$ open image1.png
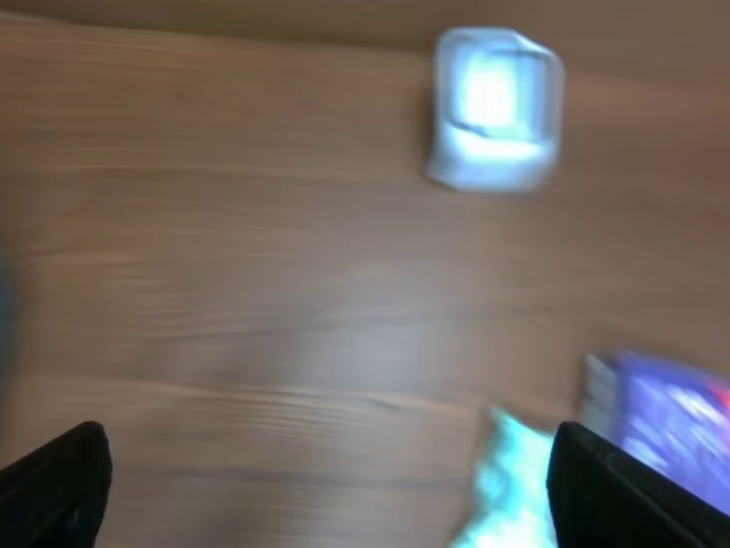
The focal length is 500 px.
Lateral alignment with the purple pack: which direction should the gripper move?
right
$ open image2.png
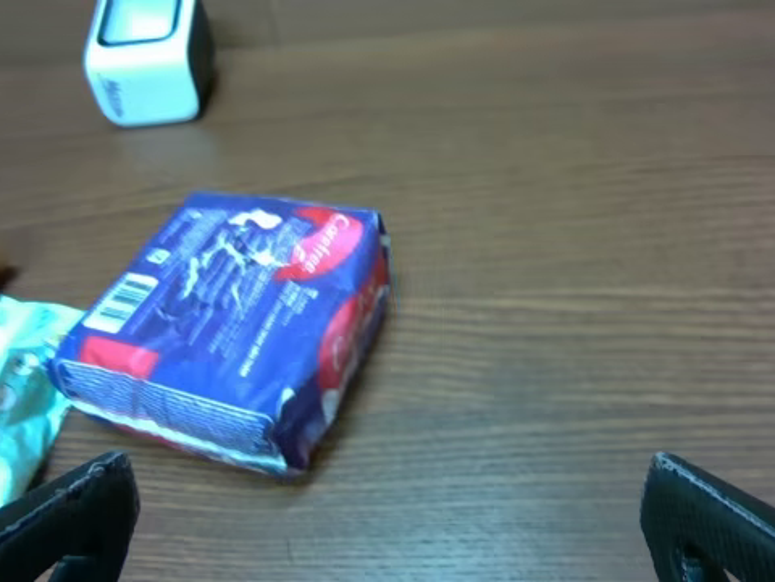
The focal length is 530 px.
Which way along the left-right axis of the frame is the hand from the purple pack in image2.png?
right
